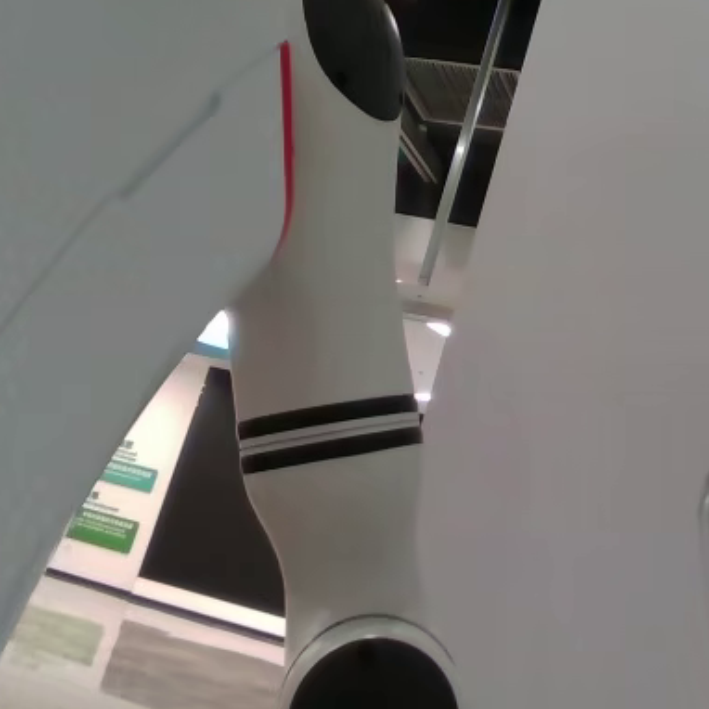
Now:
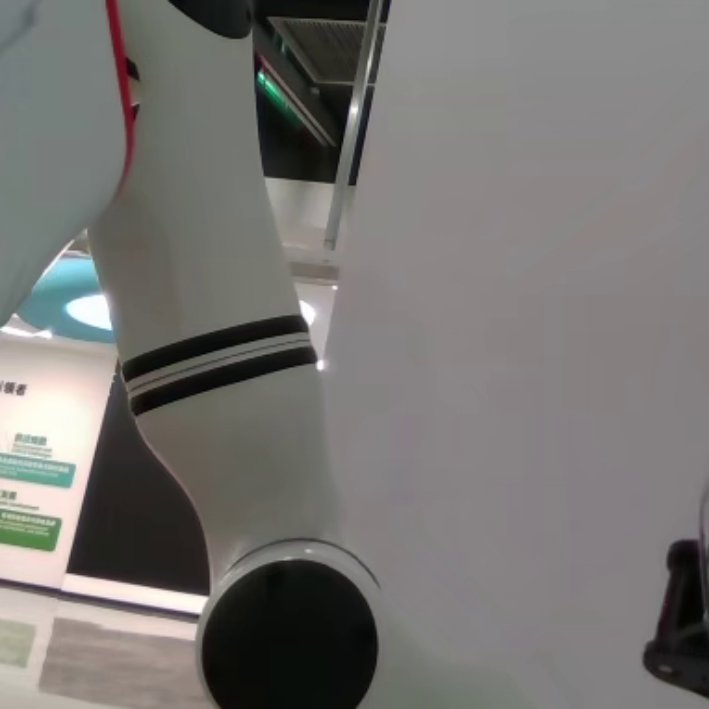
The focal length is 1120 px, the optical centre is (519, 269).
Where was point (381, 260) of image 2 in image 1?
[489, 323]
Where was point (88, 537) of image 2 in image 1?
[162, 543]
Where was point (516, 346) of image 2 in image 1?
[617, 423]
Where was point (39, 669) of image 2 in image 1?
[103, 669]
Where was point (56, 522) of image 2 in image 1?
[133, 525]
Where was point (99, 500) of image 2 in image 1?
[176, 508]
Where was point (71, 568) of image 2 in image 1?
[143, 573]
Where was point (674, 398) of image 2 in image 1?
out of view
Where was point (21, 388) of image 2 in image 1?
hidden
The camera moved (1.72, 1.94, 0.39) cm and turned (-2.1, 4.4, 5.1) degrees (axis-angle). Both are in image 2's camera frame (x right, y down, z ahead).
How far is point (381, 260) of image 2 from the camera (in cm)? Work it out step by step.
Same point in image 1: (489, 323)
Lens distortion: small
With the camera's turn undone = (489, 323) rotated by (2.1, -4.4, -5.1) degrees = (406, 288)
Disparity in y = 288 - 260 = 28 px
Pixels from centre = 288 - 269 = 19 px
Depth = (focal length * move down - pixels from centre * move ahead) / disparity = (1120 * 1.94 - 19 * 0.39) / 28 = (2172.8 - 7.41) / 28 = 2165.39 / 28 = 77.3 cm
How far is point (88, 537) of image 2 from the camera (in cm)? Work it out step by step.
Same point in image 1: (162, 543)
Lens distortion: small
With the camera's turn undone = (162, 543) rotated by (2.1, -4.4, -5.1) degrees = (93, 542)
Disparity in x = 93 - 88 = 5 px, too small to triangulate
Estimated depth ~ 481.1 cm
